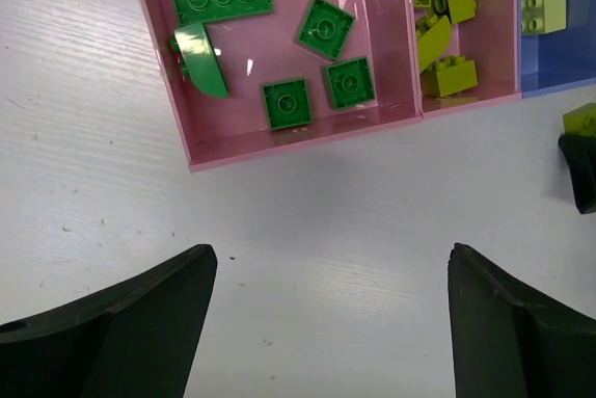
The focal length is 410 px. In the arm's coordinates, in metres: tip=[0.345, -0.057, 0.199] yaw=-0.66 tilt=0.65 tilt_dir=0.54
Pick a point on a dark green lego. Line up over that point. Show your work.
Dark green lego: at (349, 84)
Where the gripper would land: (264, 168)
Error right in the picture ≈ 0.064 m
Error up in the picture ≈ 0.064 m
Picture right, in the arm's axes = (cos(yaw), sin(yaw)) = (cos(-0.66), sin(-0.66)) = (0.790, -0.613)
Picture up, in the arm's axes = (-sin(yaw), cos(yaw)) = (0.613, 0.790)
Move = error right × picture right + error up × picture up = 0.064 × (0.790, -0.613) + 0.064 × (0.613, 0.790) = (0.090, 0.011) m
Goal = tip + move = (0.345, -0.057) + (0.090, 0.011) = (0.435, -0.046) m
Distance to move = √(0.090² + 0.011²) = 0.091 m
Lined up already (within 0.02 m)? 0.091 ≥ 0.02, so no
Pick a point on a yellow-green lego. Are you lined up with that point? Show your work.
Yellow-green lego: at (589, 121)
Where the gripper would land: (264, 168)
Error right in the picture ≈ 0.286 m
Error up in the picture ≈ 0.036 m
Picture right, in the arm's axes = (cos(yaw), sin(yaw)) = (cos(-0.66), sin(-0.66)) = (0.790, -0.613)
Picture up, in the arm's axes = (-sin(yaw), cos(yaw)) = (0.613, 0.790)
Move = error right × picture right + error up × picture up = 0.286 × (0.790, -0.613) + 0.036 × (0.613, 0.790) = (0.248, -0.147) m
Goal = tip + move = (0.345, -0.057) + (0.248, -0.147) = (0.593, -0.204) m
Distance to move = √(0.248² + (-0.147)²) = 0.288 m
Lined up (within 0.02 m)? 0.288 ≥ 0.02, so no
